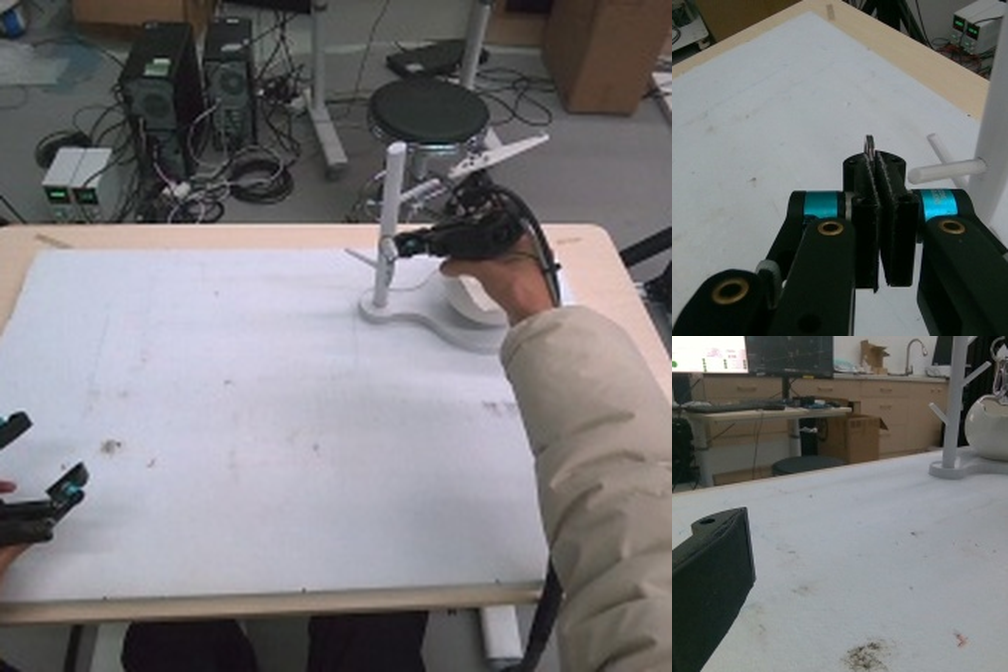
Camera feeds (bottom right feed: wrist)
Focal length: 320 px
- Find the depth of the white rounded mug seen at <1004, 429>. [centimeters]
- 49.9 cm
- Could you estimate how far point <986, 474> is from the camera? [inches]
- 20.3 in
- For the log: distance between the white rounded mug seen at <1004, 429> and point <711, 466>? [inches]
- 64.2 in
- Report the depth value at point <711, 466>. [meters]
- 1.817 m
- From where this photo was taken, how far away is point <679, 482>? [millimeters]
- 2446 mm
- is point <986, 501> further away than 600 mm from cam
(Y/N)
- N
